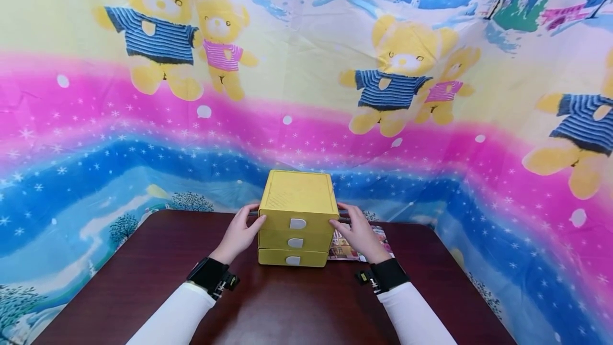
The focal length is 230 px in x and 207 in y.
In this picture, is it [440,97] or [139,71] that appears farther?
[440,97]

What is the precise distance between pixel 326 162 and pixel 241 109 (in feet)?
1.02

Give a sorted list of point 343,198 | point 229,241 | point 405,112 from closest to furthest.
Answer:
point 229,241, point 405,112, point 343,198

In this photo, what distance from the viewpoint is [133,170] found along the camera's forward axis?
699 mm

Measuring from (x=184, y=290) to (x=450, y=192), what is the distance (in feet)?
2.81

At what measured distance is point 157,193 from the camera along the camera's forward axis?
76.9 centimetres

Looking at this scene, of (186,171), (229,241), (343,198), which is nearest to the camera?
(229,241)

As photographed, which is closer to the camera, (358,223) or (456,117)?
(358,223)

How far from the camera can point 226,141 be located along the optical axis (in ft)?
2.28

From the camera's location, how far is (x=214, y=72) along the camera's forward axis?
564mm

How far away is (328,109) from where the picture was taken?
0.65m

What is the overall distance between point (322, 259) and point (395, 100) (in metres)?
0.51

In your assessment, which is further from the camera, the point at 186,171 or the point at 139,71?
the point at 186,171

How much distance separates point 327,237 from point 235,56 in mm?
528

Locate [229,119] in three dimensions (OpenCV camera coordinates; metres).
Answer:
(-0.216, -0.168, 0.641)

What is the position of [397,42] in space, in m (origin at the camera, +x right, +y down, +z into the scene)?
(0.218, -0.345, 0.538)

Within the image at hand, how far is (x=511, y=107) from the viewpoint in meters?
0.61

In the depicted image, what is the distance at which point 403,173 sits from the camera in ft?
2.56

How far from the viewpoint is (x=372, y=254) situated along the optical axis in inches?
18.79

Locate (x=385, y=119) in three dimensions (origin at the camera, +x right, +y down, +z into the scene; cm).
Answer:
(22.6, -16.9, 64.5)

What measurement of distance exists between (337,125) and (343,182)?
217 millimetres

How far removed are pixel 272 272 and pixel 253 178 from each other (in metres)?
0.32

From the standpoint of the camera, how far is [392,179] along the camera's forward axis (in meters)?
0.79
